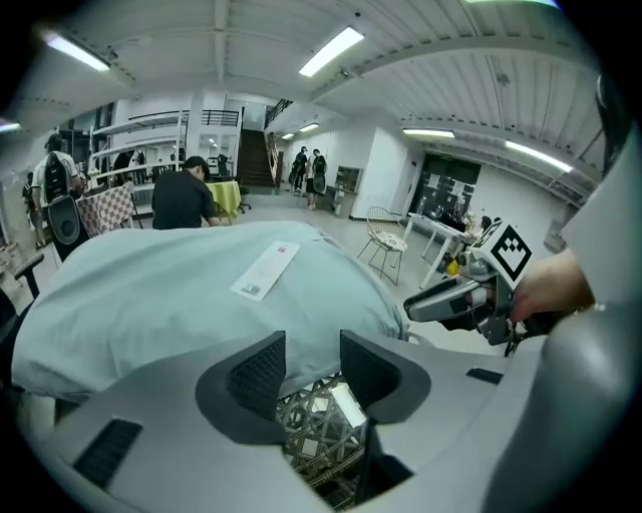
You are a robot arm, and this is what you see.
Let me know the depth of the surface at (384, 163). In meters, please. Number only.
3.362
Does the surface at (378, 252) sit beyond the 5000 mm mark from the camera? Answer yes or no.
no
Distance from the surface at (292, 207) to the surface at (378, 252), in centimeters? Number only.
252.4
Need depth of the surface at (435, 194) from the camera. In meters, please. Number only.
4.052
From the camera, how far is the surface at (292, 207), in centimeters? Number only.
381.1
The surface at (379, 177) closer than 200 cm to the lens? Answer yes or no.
no
